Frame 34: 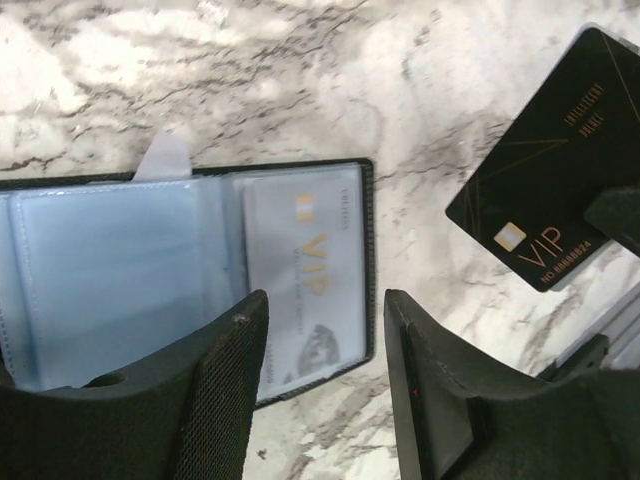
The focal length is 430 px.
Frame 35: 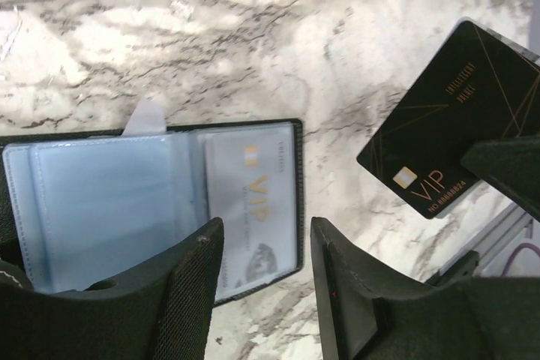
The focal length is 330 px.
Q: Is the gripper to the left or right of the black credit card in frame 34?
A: left
